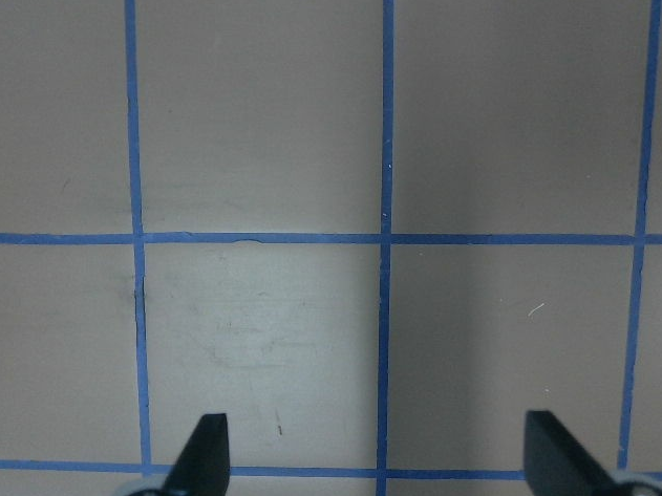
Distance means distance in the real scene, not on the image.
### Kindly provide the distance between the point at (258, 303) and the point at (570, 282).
30.1 centimeters

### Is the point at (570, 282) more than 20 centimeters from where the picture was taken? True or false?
true

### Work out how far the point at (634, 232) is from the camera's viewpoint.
45.5 centimeters

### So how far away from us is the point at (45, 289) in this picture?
48.3 centimeters

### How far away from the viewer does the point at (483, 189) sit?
45.6 centimeters

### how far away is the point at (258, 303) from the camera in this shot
47.6 centimeters

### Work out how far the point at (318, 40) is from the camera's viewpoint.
44.8 centimeters

